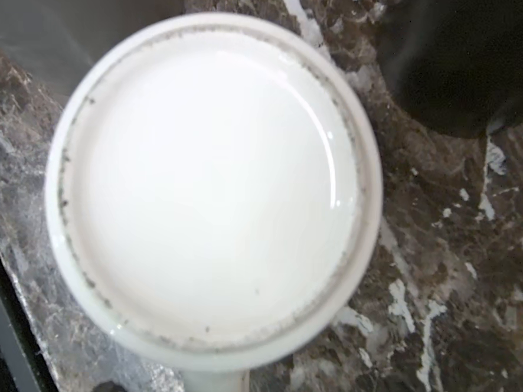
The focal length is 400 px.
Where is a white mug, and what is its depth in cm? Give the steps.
Position in the image: (216, 186)
Edge pixels: (113, 338), (313, 48)
Size in pixels = √((313 − 113)² + (338 − 48)²) = 352 px
Real size ≈ 7.6 cm
Depth = focal length × real size / size in pixels = 400 × 7.6 / 352 = 8.6 cm
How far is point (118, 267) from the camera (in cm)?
8.9
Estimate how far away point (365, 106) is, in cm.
17.5
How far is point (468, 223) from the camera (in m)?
0.17
